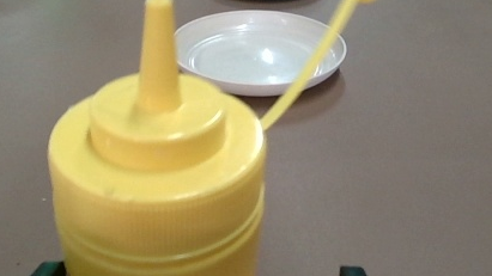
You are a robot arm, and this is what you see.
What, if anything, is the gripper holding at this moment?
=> The gripper does not appear to be holding anything, as its dark tips are spread apart at the bottom edge of the view.
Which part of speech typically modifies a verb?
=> An adverb
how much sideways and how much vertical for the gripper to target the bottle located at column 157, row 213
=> Left 0.8 centimetres, then up 4.1 centimetres
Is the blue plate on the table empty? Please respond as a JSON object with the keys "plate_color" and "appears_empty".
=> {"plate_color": "white, not blue", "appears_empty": true}
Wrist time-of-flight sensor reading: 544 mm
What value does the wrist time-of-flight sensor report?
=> 544 mm
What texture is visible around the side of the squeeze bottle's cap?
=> The side of the cap is covered with fine vertical ridges.
